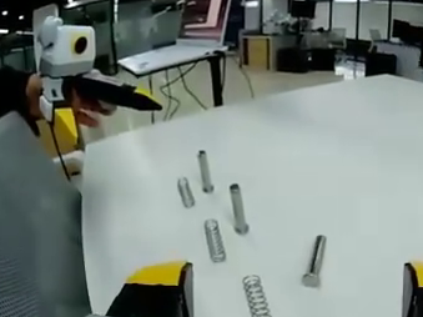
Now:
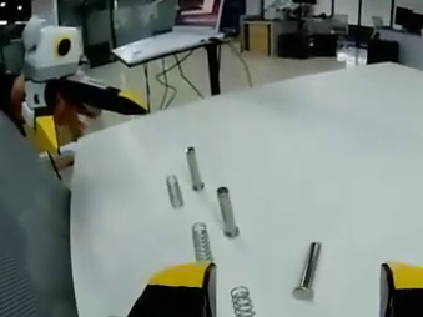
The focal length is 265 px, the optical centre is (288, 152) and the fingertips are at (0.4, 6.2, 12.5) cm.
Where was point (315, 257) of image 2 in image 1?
[321, 249]
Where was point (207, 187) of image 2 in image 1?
[218, 188]
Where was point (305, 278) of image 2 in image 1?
[311, 268]
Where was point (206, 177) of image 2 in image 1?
[215, 180]
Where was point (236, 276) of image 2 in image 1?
[247, 267]
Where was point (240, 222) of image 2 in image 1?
[249, 220]
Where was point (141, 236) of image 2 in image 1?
[155, 233]
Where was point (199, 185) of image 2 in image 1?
[208, 187]
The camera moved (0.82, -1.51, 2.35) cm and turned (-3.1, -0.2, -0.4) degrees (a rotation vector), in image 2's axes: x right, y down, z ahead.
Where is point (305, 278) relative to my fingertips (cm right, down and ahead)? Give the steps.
Same point in image 1: (311, 268)
Lens distortion: too large to triangulate
Estimated depth ≈ 21.2 cm
Right of the camera ≈ 1.4 cm
Down from the camera ≈ 11.0 cm
Offset = (right, down, depth) - fingertips = (1.4, 11.0, 21.2) - (0.4, 6.2, 12.5) = (1.0, 4.8, 8.7) cm
If I closed now, would that point be between the fingertips? no
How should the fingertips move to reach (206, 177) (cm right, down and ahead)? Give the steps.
Same point in image 1: (215, 180)
Lens distortion: small
Without the rotation = (215, 180) rotated by (3.1, 0.2, 0.4) degrees = (216, 165)
Shift in y = 165 - 177 = -12 px
Pixels from centre = 165 - 152 = 13 px
Depth = (focal length · move down - pixels from centre · move ahead) / shift = (265 · (-1.51) - 13 · 2.35) / (-12) = (-400.15 - 30.55) / (-12) = -430.7 / (-12) = 35.9 cm
Right of the camera ≈ -11.6 cm
Down from the camera ≈ 3.6 cm
Offset = (right, down, depth) - fingertips = (-11.6, 3.6, 35.9) - (0.4, 6.2, 12.5) = (-12.0, -2.6, 23.4) cm
If I closed now, would that point be between the fingertips? no
